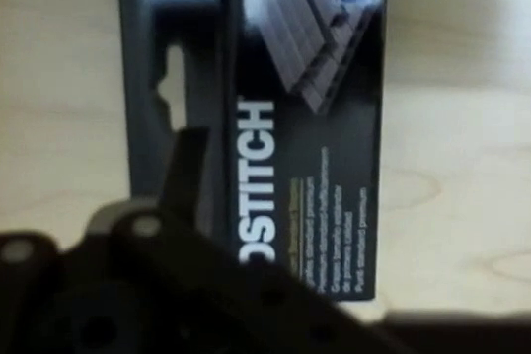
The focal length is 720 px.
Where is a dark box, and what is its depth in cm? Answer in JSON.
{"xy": [276, 30], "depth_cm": 18.9}
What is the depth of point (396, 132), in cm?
22.2
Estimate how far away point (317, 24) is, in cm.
18.9
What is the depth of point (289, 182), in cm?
20.2
